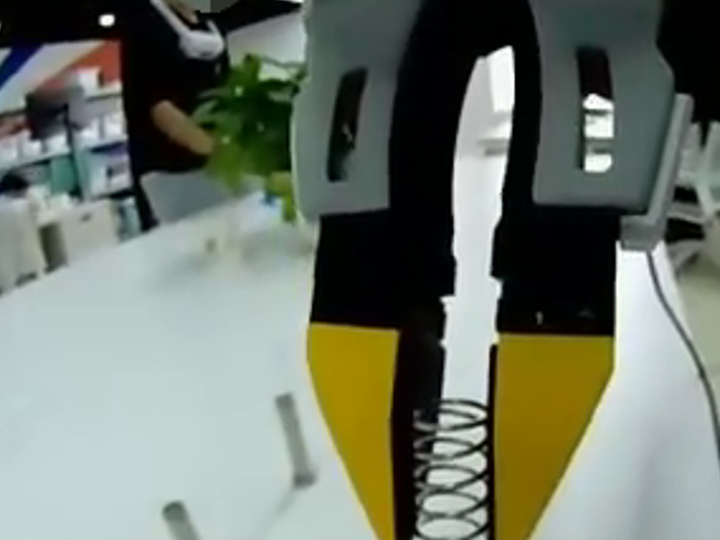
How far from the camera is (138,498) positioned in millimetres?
304

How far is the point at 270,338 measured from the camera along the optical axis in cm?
53.1

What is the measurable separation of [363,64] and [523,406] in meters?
0.080

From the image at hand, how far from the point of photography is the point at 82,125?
12.403ft

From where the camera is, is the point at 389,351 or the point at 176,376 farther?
the point at 176,376

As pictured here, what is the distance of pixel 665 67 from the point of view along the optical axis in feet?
0.276

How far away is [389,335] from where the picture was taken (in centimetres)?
10.1

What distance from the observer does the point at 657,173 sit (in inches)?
3.32

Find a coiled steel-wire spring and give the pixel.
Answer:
(455, 510)

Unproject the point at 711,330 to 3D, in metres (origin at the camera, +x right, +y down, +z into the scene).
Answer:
(1.564, 0.255, 2.026)

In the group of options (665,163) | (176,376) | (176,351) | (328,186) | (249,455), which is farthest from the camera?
(176,351)

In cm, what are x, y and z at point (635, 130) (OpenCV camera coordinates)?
(4.9, -2.7, 8.6)

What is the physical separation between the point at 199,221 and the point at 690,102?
137.5 centimetres

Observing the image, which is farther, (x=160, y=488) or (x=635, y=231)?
(x=160, y=488)

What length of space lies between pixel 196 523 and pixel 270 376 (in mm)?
183

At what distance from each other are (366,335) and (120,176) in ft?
14.634

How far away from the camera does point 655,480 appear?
9.56 inches

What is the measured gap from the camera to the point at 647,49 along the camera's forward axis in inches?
3.37
